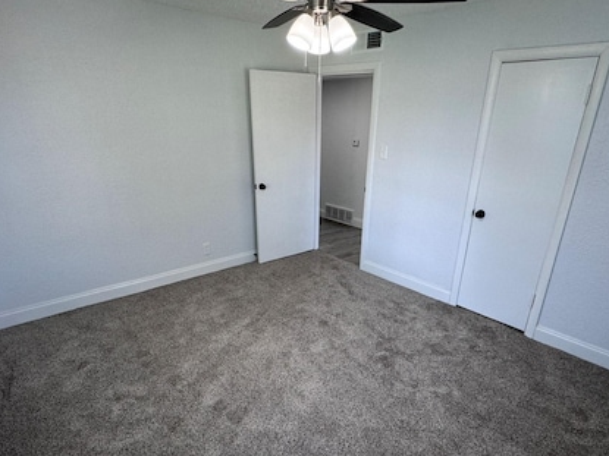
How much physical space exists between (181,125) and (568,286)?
3239mm

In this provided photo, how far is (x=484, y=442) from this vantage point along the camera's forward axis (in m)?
1.82

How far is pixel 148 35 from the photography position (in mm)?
3120

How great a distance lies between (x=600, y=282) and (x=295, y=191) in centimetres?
281

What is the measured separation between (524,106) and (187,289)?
3.05 meters

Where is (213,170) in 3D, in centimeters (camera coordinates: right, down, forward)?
(-83, -50, 369)

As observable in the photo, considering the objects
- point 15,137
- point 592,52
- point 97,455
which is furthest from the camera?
point 15,137

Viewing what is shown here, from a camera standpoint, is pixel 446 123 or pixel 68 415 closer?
pixel 68 415

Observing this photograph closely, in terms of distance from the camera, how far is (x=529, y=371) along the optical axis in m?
2.35

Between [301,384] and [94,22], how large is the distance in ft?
9.27

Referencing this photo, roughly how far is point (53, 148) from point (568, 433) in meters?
3.71

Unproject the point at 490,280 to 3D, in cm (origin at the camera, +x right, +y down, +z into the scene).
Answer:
(150, 44, 297)

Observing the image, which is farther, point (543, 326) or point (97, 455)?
point (543, 326)

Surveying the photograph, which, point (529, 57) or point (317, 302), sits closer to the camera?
point (529, 57)

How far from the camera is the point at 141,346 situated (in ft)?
8.69

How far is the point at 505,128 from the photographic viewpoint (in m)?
2.74

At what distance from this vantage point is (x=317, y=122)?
13.6 ft

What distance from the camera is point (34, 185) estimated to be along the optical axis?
9.37 feet

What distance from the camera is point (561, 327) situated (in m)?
2.59

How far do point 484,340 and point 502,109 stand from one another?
166 centimetres

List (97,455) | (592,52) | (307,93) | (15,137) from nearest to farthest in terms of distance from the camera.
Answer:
(97,455) < (592,52) < (15,137) < (307,93)

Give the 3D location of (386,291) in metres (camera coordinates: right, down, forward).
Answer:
(0.78, 0.61, 3.50)

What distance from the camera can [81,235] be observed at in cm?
312
